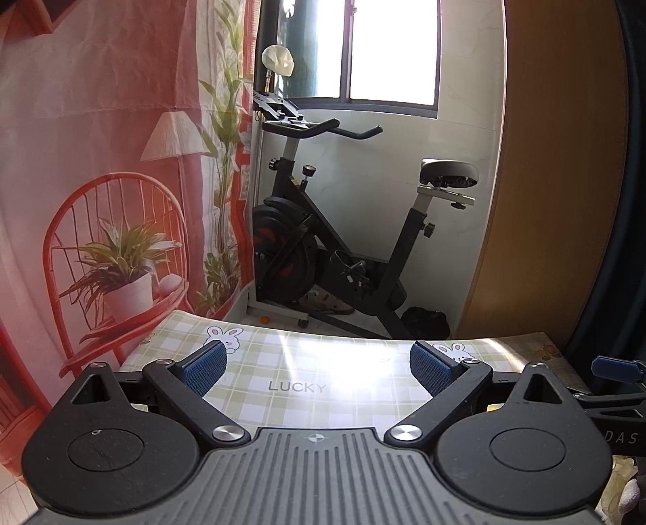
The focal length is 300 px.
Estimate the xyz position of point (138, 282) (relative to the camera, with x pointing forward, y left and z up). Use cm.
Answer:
(60.9, 40.8, -2.1)

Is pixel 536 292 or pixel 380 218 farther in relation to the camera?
pixel 380 218

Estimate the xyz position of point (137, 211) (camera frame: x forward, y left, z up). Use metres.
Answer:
(0.581, 0.400, 0.137)

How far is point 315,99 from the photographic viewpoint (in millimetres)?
1380

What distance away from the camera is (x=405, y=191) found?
1.246 meters

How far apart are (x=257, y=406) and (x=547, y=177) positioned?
69.6 cm

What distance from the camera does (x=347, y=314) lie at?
1424 millimetres

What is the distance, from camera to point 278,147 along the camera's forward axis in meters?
1.407

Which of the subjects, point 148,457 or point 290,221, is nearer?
point 148,457

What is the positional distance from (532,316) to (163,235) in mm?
918

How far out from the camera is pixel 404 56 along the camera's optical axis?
110.3cm

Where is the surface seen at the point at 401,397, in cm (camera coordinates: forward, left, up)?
(43.8, -13.5, -19.6)

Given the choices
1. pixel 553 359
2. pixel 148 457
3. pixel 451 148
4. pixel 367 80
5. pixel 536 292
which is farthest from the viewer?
pixel 367 80

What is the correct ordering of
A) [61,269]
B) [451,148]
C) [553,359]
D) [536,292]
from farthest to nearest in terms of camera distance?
[451,148] > [536,292] > [553,359] > [61,269]

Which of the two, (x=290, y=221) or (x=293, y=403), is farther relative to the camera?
(x=290, y=221)

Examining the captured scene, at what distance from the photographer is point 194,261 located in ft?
2.681

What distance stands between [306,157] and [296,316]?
0.767 meters

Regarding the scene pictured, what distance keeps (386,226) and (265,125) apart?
71.5cm

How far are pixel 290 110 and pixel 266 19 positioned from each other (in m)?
0.820

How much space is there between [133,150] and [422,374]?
2.225 ft

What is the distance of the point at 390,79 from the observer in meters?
1.197

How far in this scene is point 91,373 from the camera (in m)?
0.076

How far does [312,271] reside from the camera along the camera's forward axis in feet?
4.201
